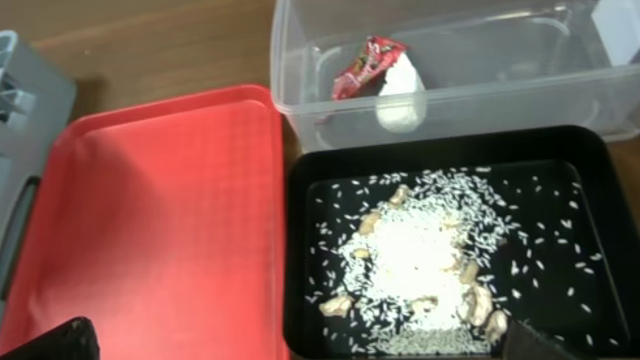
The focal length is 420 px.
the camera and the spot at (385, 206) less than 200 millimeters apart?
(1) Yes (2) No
2

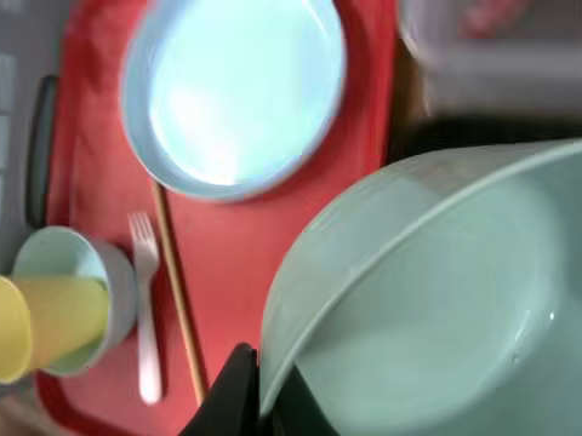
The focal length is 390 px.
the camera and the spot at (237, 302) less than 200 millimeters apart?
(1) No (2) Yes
1

